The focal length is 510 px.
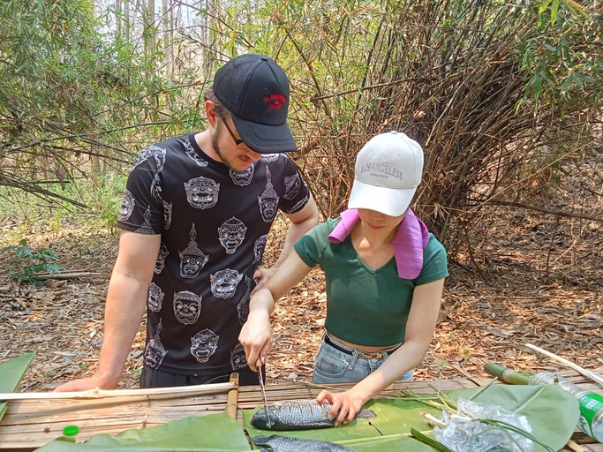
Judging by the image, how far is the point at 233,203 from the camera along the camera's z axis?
5.55 ft

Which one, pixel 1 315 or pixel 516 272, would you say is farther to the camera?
pixel 516 272

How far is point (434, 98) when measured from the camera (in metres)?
3.94

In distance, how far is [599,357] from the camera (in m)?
3.65

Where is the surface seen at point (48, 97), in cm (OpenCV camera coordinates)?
(-217, -110, 438)

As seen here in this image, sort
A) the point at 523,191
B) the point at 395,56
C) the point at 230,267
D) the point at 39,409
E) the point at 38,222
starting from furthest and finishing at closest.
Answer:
the point at 38,222
the point at 523,191
the point at 395,56
the point at 230,267
the point at 39,409

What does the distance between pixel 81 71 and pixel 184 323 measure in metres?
3.47

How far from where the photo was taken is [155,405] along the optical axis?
1.48 meters

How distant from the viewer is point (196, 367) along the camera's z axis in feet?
5.74

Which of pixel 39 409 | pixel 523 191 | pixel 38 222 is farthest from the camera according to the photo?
pixel 38 222

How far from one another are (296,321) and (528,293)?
2242 mm

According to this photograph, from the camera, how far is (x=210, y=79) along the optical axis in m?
4.02

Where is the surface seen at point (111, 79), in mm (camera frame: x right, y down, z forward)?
(-1725, -1336, 4655)

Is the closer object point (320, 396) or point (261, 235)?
point (320, 396)

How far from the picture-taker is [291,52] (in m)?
3.98

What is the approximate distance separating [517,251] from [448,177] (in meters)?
2.14

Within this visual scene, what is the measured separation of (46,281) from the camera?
5.02 metres

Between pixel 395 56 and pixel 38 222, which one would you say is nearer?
pixel 395 56

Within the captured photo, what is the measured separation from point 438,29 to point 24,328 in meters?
4.04

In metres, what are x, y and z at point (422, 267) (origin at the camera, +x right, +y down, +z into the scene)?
(0.36, 0.13, 1.54)

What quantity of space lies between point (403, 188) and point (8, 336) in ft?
12.4

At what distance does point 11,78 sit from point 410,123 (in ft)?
10.3

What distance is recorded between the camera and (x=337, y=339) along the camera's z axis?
172cm
